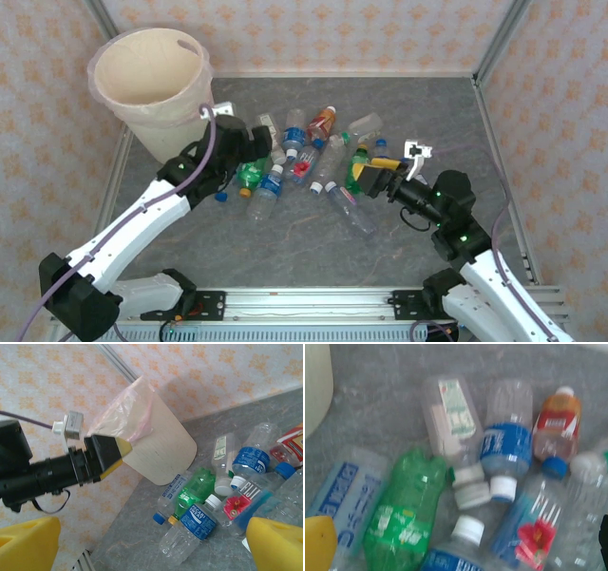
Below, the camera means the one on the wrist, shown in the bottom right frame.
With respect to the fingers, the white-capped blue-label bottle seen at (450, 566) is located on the left.
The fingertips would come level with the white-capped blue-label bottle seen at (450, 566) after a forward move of 0.10 metres.
